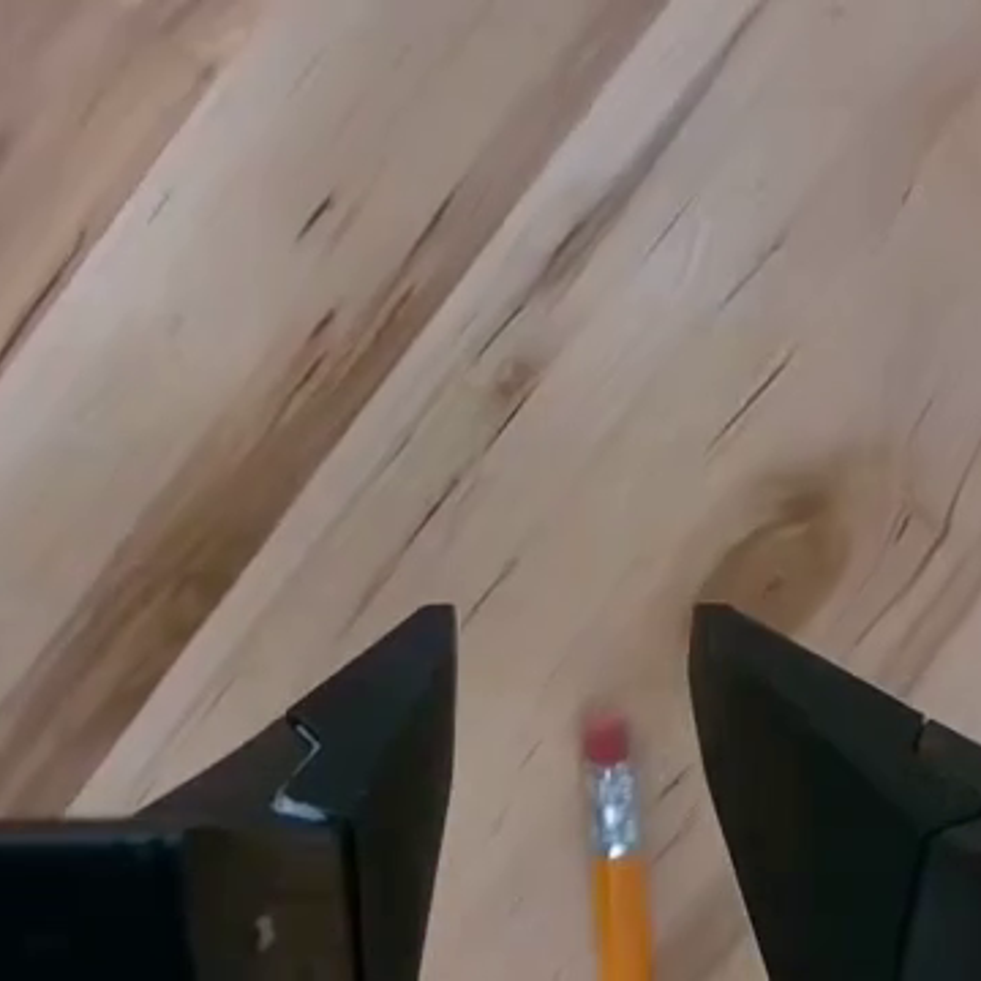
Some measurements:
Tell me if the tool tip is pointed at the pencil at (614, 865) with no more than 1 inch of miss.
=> no
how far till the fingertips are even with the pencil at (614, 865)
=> ~1.3 centimetres
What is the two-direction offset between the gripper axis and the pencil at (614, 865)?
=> 0.6 centimetres to the right; 4.5 centimetres down
